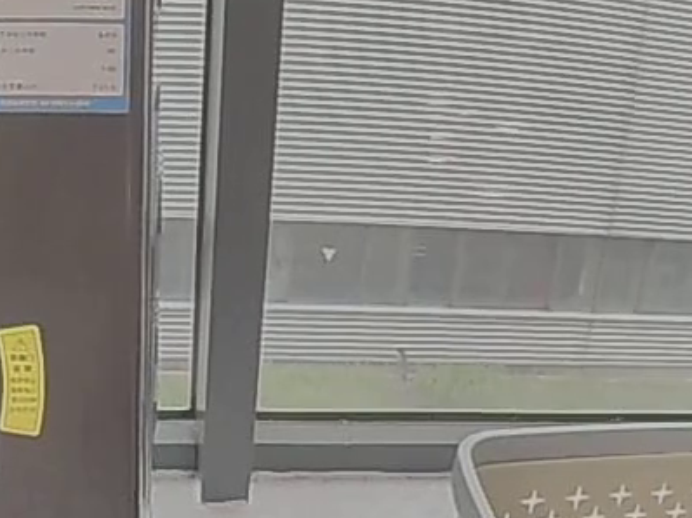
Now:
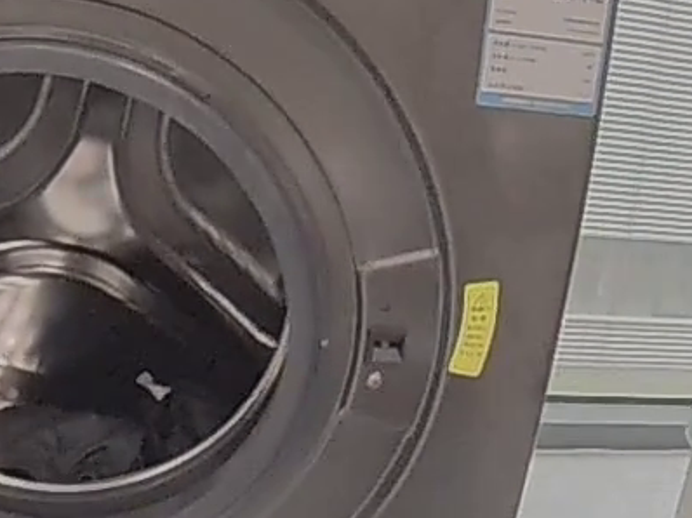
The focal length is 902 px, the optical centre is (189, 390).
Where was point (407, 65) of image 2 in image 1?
out of view
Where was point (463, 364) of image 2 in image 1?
[17, 419]
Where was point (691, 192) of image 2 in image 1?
[564, 191]
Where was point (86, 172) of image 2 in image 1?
out of view
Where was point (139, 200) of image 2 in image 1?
out of view
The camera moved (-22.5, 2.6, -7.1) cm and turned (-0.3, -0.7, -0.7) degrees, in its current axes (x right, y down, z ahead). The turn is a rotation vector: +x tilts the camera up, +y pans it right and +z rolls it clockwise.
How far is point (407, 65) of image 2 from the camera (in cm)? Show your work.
Match in image 1: out of view, so can't triangulate
Depth ≈ 41.6 cm
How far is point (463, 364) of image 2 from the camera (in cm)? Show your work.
Match in image 1: (17, 419)
Lens distortion: small
With the camera's turn undone = (17, 419) rotated by (0.3, 0.7, 0.7) degrees = (28, 412)
Disparity in x = 28 - 463 = -435 px
Pixels from centre = 28 - 189 = -161 px
Depth = (focal length · move right - pixels from centre · move ahead) / disparity = (902 · (-22.5) - (-161) · (-7.1)) / (-435) = (-20295 - 1143.1) / (-435) = -21438.1 / (-435) = 49.3 cm
